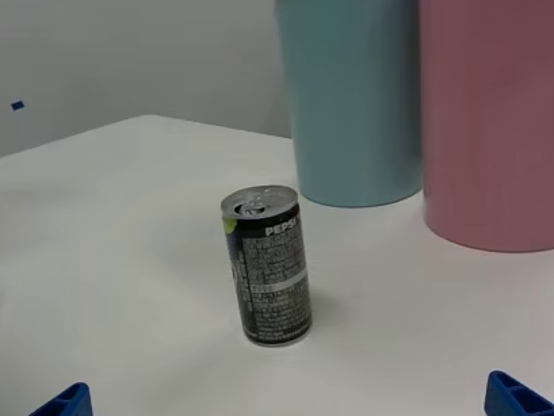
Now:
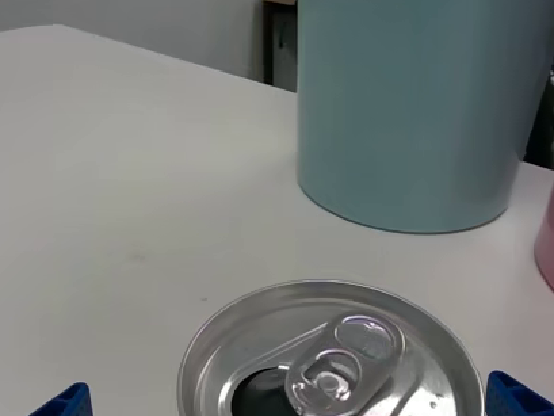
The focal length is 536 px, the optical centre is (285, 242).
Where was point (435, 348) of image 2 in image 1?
[289, 194]
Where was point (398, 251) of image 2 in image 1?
[346, 216]
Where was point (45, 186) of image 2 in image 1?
[157, 203]
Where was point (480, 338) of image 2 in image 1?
[376, 246]
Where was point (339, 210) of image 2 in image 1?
[317, 200]
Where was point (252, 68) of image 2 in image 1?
[296, 131]
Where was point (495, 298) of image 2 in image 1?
[391, 231]
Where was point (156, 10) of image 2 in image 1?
[213, 92]
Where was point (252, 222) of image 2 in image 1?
hidden
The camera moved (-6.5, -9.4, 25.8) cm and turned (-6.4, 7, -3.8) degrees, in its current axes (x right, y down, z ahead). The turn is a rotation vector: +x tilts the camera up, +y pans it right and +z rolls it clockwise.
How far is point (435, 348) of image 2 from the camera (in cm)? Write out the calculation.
In image 1: (289, 194)
Lens distortion: small
With the camera's turn undone = (289, 194) rotated by (6.4, -7, 3.8) degrees = (228, 130)
Parallax in y = 130 - 348 = -218 px
Pixels from centre = 130 - 242 = -112 px
Depth = (focal length × move down - pixels from centre × move ahead) / parallax = (536 × (-9.4) - (-112) × 25.8) / (-218) = (-5038.4 - (-2889.6)) / (-218) = -2148.8 / (-218) = 9.9 cm
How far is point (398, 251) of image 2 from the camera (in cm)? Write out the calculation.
In image 1: (346, 216)
Lens distortion: small
With the camera's turn undone = (346, 216) rotated by (6.4, -7, 3.8) degrees = (284, 158)
Parallax in x = 284 - 398 = -114 px
Pixels from centre = 284 - 285 = -1 px
Depth = (focal length × move right - pixels from centre × move ahead) / parallax = (536 × (-6.5) - (-1) × 25.8) / (-114) = (-3484 - (-25.8)) / (-114) = -3458.2 / (-114) = 30.3 cm
